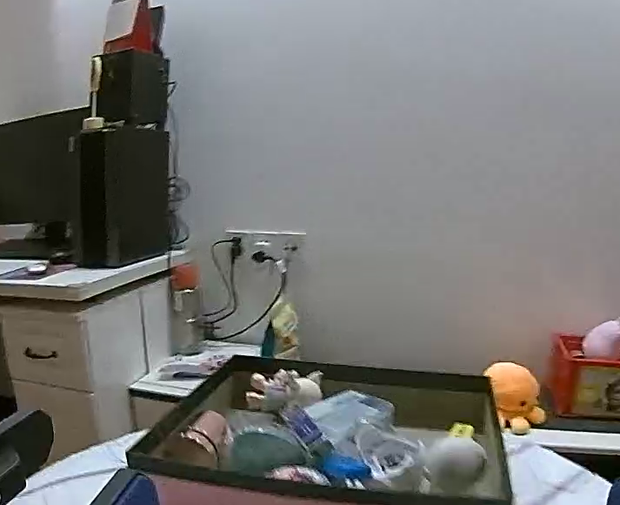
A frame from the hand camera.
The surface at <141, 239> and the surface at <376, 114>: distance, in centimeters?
71.1 cm
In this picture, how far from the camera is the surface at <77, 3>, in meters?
1.652 m
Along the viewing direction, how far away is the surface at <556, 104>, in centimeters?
127.6 cm
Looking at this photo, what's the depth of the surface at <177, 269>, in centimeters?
148.3 cm
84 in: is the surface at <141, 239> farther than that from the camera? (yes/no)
No
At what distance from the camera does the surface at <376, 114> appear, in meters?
1.411 m
